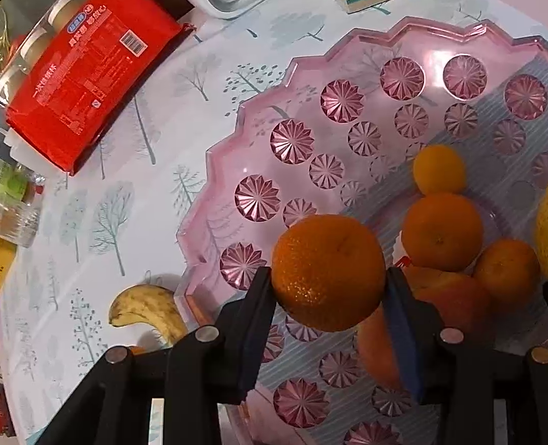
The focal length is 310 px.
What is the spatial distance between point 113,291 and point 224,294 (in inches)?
7.66

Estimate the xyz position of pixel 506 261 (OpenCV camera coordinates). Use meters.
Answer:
(0.113, 0.022, 0.123)

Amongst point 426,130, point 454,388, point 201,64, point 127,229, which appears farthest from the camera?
point 201,64

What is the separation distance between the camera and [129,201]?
0.329 m

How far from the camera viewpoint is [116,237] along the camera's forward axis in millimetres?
320

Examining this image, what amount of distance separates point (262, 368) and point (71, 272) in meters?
0.329

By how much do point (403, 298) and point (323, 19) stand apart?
0.325 meters

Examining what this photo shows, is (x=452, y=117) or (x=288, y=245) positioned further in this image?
(x=452, y=117)

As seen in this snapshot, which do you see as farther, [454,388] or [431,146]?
[431,146]

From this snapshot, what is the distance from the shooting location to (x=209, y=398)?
64 millimetres

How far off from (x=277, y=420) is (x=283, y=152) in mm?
156

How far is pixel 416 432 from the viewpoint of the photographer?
0.117m

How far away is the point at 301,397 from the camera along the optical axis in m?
0.144

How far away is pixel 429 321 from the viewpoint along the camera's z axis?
0.264 ft

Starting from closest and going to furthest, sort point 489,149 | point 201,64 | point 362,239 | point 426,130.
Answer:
1. point 362,239
2. point 489,149
3. point 426,130
4. point 201,64

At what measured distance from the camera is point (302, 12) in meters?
0.315

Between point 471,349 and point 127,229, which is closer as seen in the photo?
point 471,349

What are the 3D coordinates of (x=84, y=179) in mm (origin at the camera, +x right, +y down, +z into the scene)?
(-289, -56, 406)

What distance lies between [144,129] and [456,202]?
0.364m

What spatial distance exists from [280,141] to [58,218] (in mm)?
420

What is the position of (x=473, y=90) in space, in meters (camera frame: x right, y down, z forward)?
(0.125, -0.084, 0.156)

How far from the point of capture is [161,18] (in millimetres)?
376

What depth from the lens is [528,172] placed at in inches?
5.61
